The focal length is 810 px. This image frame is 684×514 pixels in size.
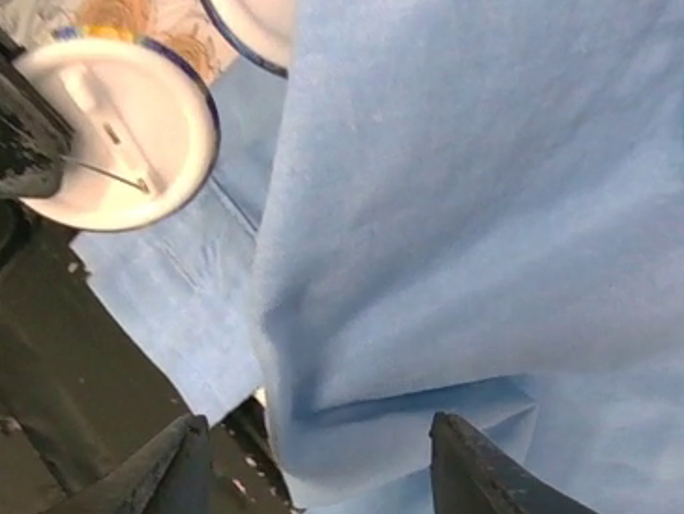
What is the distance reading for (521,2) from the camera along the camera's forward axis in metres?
0.14

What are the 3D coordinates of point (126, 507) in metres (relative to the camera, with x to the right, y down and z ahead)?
(-0.026, 0.030, 0.095)

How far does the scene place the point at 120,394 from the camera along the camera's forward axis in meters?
0.28

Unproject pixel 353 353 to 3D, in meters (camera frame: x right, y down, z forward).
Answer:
(0.002, 0.019, 0.155)

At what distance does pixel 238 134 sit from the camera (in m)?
0.28

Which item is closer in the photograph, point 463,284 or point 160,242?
point 463,284

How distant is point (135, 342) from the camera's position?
0.937ft

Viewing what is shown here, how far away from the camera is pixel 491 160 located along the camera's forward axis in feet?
0.50

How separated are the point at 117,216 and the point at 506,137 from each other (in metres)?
0.08

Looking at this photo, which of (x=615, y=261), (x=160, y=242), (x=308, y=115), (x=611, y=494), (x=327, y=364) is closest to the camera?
(x=308, y=115)

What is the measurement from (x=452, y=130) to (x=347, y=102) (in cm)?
2.1

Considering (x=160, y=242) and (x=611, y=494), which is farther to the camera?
(x=160, y=242)

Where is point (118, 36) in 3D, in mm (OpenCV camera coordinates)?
(-38, -37, 140)

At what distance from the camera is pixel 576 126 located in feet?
0.55

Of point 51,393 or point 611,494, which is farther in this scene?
point 51,393

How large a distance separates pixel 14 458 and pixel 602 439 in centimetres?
20.4

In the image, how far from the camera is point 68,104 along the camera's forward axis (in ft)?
0.47

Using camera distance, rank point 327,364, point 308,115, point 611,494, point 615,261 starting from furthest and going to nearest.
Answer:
point 611,494, point 615,261, point 327,364, point 308,115

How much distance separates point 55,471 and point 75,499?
19.6cm

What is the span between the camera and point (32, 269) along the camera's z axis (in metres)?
0.31

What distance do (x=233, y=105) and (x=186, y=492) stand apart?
0.625 ft

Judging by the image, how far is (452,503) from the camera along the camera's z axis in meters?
0.12
